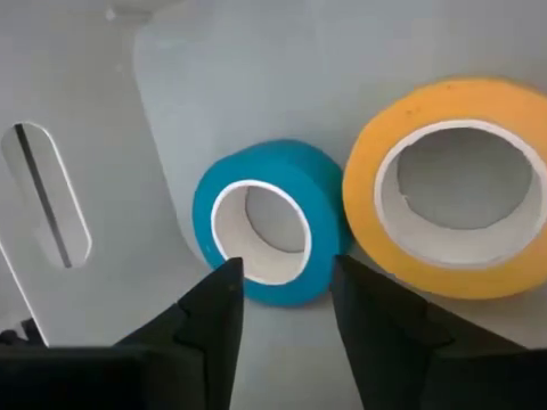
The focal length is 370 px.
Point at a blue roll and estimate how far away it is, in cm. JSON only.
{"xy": [284, 166], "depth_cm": 12.5}
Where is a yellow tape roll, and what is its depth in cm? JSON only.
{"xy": [489, 262], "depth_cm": 10.3}
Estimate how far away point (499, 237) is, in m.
0.109
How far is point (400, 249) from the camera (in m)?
0.114
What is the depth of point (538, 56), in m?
0.101
